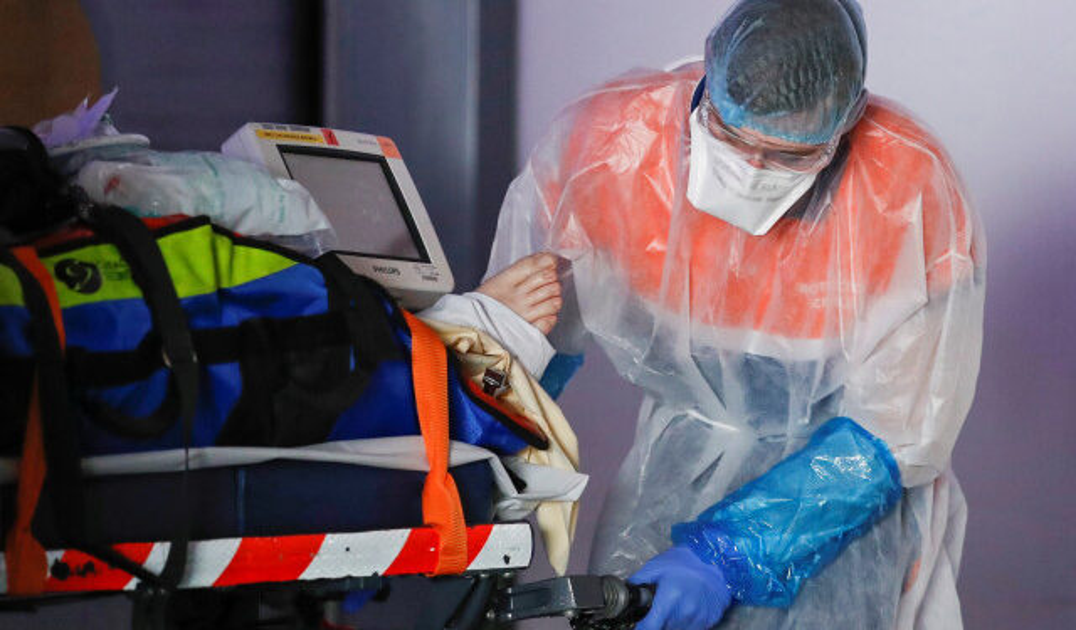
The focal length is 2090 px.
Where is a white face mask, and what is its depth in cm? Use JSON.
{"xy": [738, 183], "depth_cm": 250.6}
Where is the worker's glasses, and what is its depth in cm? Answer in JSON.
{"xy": [767, 152], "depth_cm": 248.2}
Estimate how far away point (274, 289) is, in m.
2.168
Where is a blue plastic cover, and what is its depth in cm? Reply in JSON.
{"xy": [797, 514], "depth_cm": 249.4}
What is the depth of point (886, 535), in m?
2.563
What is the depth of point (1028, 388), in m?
3.247
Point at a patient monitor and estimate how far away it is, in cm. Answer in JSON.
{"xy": [358, 202], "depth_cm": 267.7}
